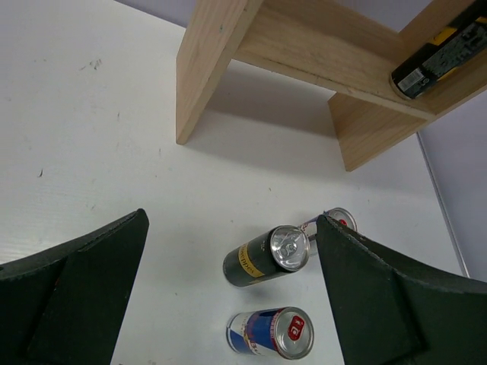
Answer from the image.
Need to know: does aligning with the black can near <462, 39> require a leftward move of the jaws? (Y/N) N
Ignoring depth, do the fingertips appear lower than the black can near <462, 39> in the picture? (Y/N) Y
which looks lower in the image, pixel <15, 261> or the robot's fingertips pixel <15, 261>
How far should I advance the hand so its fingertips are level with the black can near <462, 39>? approx. 31.2cm
